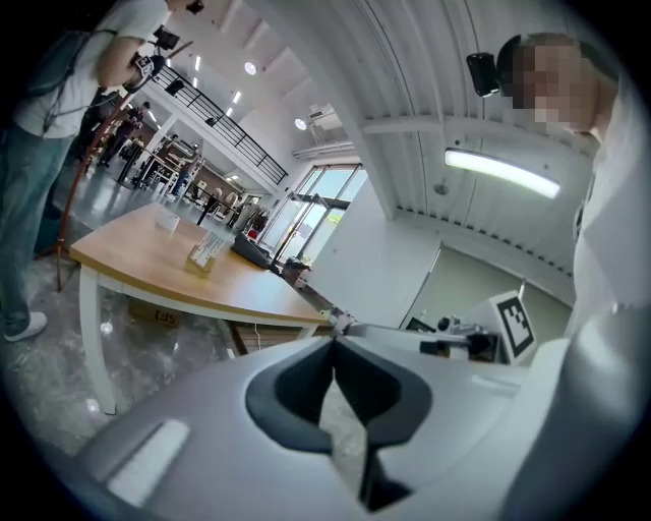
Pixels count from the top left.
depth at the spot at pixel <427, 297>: 2404 mm
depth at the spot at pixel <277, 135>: 4999 mm
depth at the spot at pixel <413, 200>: 2548 mm
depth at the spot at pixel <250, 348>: 1047 mm
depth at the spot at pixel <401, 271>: 2687 mm
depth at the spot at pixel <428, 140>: 1368 mm
